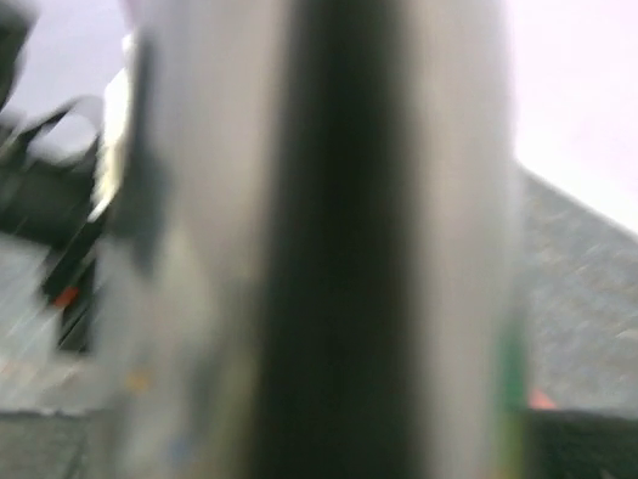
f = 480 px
- the spot at pixel 13,187 camera distance: 9.8 inches
- farther object (the spot at pixel 534,107 | the spot at pixel 621,11): The spot at pixel 534,107
- direct distance the spot at pixel 67,400–the spot at pixel 13,187: 9.2 inches
- the spot at pixel 554,366 camera range: 16.8 inches
- d(the spot at pixel 34,65, the spot at pixel 548,400): 26.5 inches
- the spot at pixel 548,400 z distance from camera: 15.9 inches
- point-to-point distance the spot at pixel 534,107–the spot at pixel 554,366: 12.4 inches
- range to the spot at pixel 34,65: 23.0 inches
